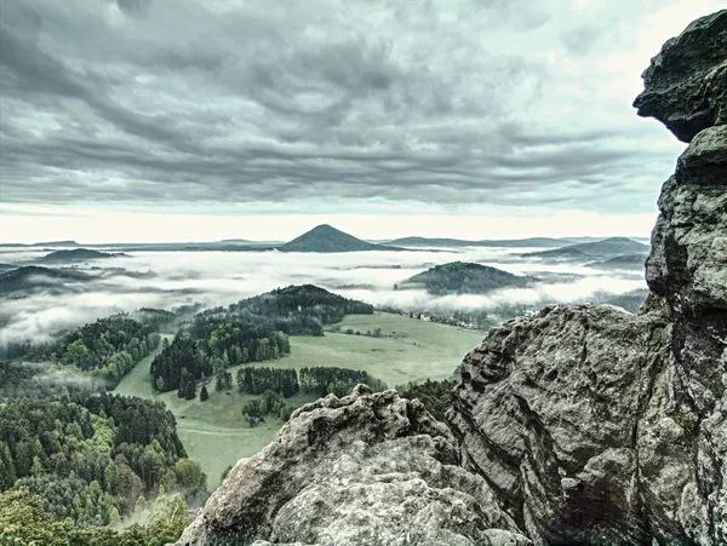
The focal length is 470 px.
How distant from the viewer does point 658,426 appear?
21641 mm

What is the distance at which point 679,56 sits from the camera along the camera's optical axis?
2891 centimetres

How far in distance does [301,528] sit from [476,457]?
1522 centimetres

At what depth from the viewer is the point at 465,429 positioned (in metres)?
36.2

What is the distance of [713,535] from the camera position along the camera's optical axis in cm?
1722

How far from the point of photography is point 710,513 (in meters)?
17.6

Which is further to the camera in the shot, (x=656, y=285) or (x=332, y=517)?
(x=656, y=285)

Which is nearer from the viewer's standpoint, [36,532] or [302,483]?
[302,483]

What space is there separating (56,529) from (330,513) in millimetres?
58096

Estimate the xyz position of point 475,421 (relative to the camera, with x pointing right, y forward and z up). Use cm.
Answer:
(814, 3400, -1082)

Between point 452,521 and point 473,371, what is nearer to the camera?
point 452,521

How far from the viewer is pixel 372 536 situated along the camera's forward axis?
66.8 ft

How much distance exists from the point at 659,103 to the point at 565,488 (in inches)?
955

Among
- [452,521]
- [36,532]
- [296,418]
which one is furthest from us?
[36,532]

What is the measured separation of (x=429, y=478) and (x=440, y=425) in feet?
26.0

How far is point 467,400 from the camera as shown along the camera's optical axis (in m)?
36.7

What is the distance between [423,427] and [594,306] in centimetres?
1441

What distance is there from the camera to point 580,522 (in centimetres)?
2428

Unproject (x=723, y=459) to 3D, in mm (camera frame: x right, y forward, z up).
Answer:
(13291, 17266, -6880)

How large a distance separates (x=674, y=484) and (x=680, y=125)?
829 inches

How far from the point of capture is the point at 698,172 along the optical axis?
2291cm

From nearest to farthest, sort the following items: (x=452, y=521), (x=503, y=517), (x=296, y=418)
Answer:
(x=452, y=521)
(x=503, y=517)
(x=296, y=418)

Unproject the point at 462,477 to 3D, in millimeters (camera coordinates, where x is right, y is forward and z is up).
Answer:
(5879, 27875, -12190)
